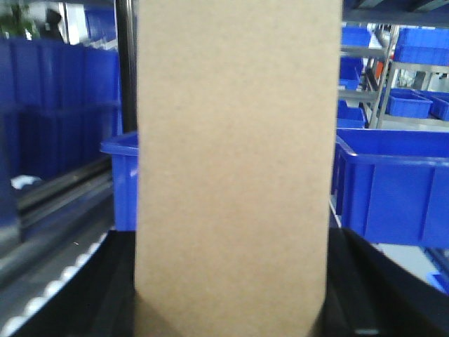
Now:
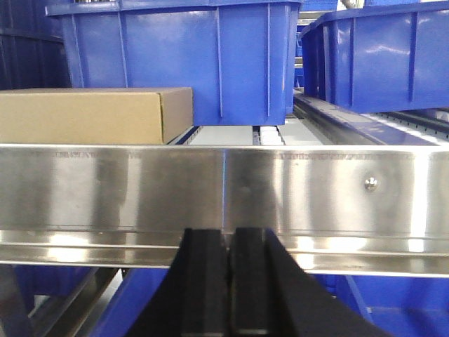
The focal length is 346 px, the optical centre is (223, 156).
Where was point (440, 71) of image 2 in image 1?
out of view
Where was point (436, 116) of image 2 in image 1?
[441, 253]
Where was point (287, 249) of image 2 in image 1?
out of view
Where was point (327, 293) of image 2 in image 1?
on the gripper
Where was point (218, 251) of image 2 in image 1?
on the gripper
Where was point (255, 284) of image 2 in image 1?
on the gripper
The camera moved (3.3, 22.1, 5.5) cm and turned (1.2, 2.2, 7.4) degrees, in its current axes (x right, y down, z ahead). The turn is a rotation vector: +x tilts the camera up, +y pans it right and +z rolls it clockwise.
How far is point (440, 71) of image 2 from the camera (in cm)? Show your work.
Match in image 1: out of view, so can't triangulate
Depth ≈ 58.3 cm
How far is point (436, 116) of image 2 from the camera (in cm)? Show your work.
Match in image 1: (441, 253)
Lens distortion: small
With the camera's turn undone = (441, 253) rotated by (-1.2, -2.2, -7.4) degrees = (435, 231)
Disparity in y = 231 − 116 = 115 px
Pixels from centre = 231 − 156 = 75 px
Depth = (focal length × move down − pixels from centre × move ahead) ÷ disparity = (346 × 22.1 − 75 × 5.5) ÷ 115 = (7646.6 − 412.5) ÷ 115 = 7234.1 ÷ 115 = 62.9 cm
